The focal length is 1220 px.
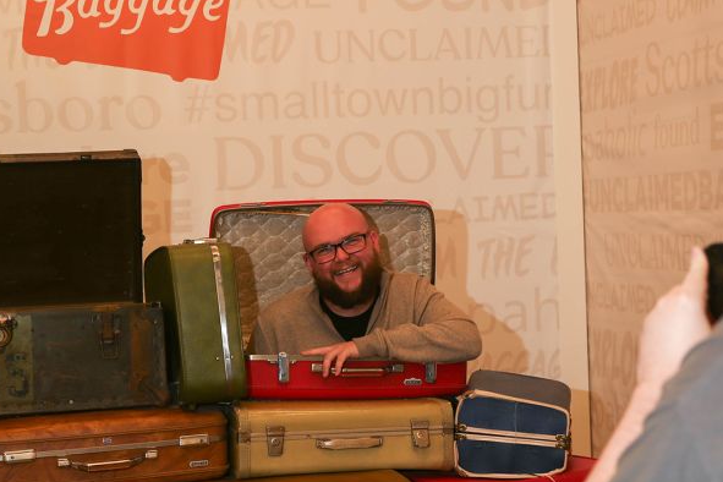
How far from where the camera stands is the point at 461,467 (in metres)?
3.54

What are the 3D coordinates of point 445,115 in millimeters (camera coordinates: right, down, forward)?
(348, -515, 5066)

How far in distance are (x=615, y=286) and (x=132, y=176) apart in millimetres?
2123

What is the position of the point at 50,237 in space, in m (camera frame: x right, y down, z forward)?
(-0.93, -0.01, 3.65)

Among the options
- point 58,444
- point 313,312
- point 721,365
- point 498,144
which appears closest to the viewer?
point 721,365

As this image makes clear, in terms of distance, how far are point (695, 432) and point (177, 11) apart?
161 inches

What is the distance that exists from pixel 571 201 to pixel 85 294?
2261mm

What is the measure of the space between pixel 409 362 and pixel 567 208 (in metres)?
1.76

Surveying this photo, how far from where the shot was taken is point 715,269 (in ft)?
4.56

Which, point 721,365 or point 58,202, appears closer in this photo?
point 721,365

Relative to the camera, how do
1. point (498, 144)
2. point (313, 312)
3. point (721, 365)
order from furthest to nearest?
point (498, 144) > point (313, 312) > point (721, 365)

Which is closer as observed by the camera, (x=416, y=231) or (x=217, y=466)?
(x=217, y=466)

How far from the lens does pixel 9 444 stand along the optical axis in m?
3.14

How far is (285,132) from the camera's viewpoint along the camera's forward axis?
4935 millimetres

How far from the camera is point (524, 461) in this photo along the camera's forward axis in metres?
3.53

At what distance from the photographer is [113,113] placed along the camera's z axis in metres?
4.80

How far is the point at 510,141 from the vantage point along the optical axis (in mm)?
5117

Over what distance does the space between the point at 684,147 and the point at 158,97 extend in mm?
2016

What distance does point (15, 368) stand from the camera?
3318mm

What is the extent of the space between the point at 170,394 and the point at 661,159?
2.06 metres

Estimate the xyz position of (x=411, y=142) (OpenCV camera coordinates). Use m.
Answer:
(0.21, -0.40, 5.04)

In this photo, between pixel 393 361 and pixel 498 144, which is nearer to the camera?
pixel 393 361

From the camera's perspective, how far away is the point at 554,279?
5154 mm
